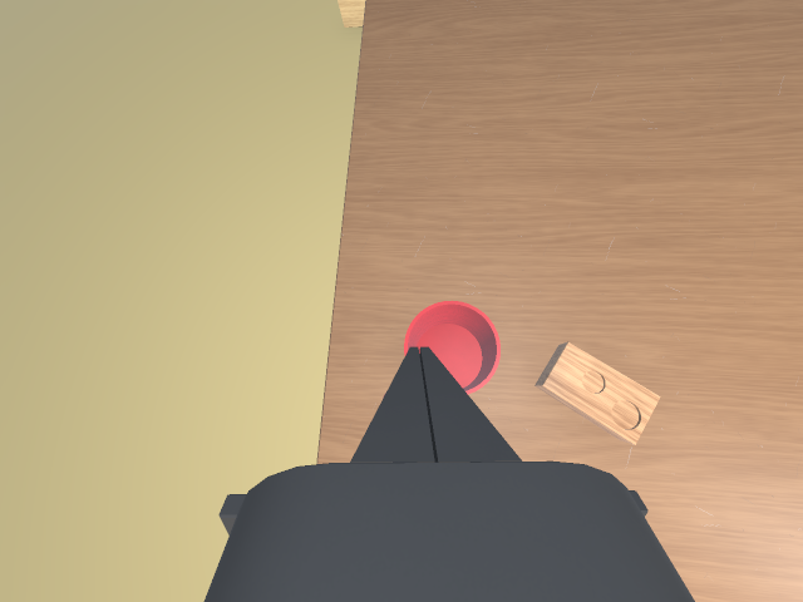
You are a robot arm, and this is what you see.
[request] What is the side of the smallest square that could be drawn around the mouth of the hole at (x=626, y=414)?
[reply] 25 mm
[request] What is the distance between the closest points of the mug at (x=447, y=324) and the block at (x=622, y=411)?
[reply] 53 mm
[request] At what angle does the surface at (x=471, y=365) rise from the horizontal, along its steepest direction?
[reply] 0°
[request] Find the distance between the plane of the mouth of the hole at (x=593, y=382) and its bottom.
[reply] 4 mm
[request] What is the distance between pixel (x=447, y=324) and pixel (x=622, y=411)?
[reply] 181 mm
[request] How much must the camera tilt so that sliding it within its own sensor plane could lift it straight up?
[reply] 75°
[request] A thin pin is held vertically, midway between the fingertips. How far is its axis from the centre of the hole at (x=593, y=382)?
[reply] 154 mm
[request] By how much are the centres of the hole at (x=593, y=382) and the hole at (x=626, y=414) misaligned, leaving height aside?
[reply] 38 mm
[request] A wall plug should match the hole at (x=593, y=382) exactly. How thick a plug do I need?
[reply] 21 mm
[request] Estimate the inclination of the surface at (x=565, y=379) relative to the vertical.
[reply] 90°
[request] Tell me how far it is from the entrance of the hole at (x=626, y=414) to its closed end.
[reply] 4 mm
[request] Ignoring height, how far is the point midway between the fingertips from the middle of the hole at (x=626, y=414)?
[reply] 181 mm
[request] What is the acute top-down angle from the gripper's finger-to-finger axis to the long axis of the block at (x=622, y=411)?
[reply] 35°
